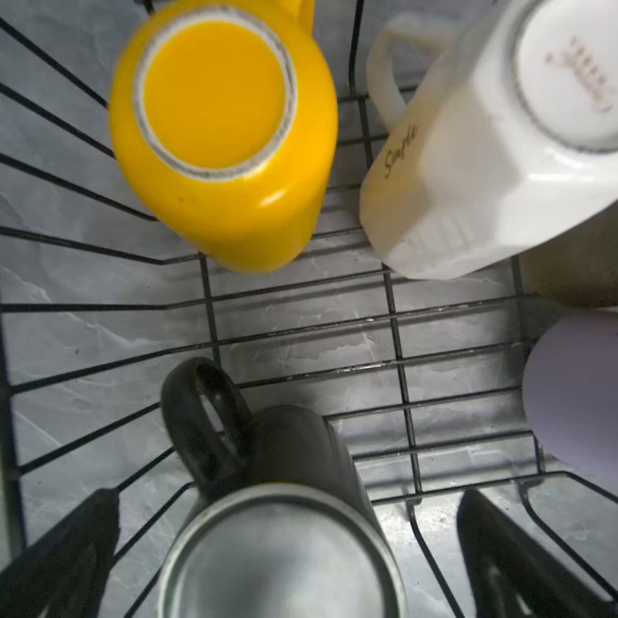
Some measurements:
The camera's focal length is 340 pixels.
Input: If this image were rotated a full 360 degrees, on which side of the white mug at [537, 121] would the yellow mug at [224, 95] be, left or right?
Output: left
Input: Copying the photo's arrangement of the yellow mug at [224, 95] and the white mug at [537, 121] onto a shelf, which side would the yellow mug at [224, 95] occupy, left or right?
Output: left
